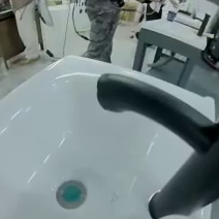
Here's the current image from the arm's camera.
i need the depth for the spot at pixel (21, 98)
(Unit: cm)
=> approx. 33.5 centimetres
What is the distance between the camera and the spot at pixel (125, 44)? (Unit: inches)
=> approx. 115.6 inches
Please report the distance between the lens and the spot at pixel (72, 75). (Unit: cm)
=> approx. 40.6 centimetres
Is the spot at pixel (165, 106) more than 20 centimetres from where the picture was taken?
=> no
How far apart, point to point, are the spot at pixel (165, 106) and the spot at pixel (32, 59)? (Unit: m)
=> approx. 2.538 metres
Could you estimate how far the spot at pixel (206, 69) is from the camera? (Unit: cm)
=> approx. 198.2 centimetres
